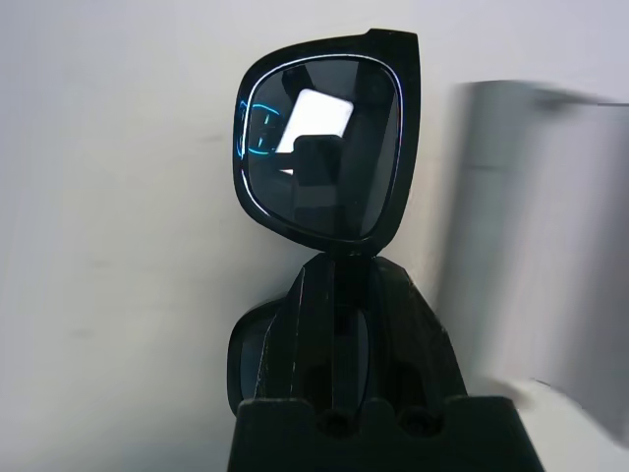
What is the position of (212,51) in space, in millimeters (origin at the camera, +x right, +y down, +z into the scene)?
(-36, -67, 140)

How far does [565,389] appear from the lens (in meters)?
0.23

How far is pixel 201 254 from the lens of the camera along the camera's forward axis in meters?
0.16

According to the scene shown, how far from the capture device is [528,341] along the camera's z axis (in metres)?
0.21

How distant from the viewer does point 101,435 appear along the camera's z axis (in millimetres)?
175

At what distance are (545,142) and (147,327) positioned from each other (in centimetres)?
19.6

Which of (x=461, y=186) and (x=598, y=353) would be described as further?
(x=598, y=353)

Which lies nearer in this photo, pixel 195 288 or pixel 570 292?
pixel 195 288

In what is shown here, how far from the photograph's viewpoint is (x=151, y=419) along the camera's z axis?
17.8cm

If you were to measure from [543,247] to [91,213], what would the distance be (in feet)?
0.68

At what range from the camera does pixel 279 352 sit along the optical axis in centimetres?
8.3

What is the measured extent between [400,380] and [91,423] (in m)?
0.16

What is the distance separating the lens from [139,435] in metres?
0.18

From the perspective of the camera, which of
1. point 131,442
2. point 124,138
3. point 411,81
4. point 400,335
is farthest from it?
point 131,442

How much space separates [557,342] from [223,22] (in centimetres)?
23.2

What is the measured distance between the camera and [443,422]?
2.40 inches

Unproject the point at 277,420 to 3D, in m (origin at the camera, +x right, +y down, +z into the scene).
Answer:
(-0.005, 0.029, 0.061)

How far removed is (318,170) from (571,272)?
0.549 feet

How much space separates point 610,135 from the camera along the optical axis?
185 millimetres

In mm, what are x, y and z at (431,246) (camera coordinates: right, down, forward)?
(56, 5, 181)

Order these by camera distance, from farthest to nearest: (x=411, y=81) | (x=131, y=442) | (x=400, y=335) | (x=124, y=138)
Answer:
1. (x=131, y=442)
2. (x=124, y=138)
3. (x=411, y=81)
4. (x=400, y=335)

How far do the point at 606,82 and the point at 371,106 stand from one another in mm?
142

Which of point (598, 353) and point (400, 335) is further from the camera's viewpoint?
point (598, 353)
